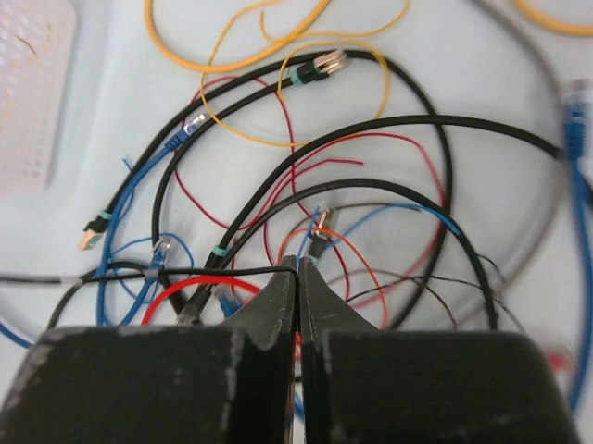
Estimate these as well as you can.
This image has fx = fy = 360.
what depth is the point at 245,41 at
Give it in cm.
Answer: The depth is 30.4 centimetres.
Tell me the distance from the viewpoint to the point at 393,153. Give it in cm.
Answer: Roughly 25.9 centimetres from the viewpoint.
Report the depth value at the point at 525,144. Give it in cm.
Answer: I'd say 23.3 centimetres.
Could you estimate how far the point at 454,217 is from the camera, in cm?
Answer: Looks like 24.3 centimetres.
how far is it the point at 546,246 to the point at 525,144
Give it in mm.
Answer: That's roughly 67 millimetres.
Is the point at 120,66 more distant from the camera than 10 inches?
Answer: yes
